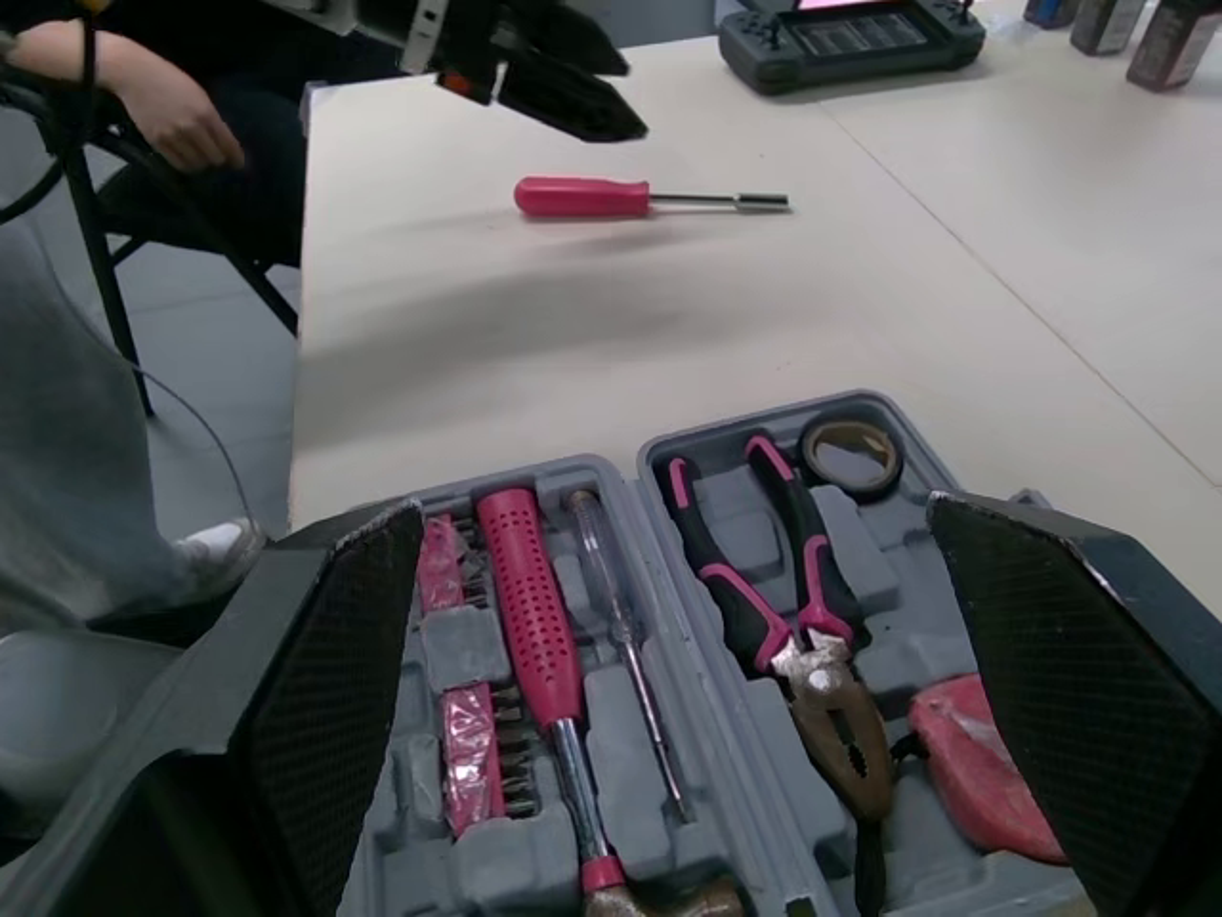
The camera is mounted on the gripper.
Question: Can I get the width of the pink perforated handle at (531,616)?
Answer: approximately 0.9 inches

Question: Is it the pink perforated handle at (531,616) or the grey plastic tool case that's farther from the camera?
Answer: the pink perforated handle

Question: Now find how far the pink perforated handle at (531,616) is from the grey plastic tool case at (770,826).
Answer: approximately 4.2 inches

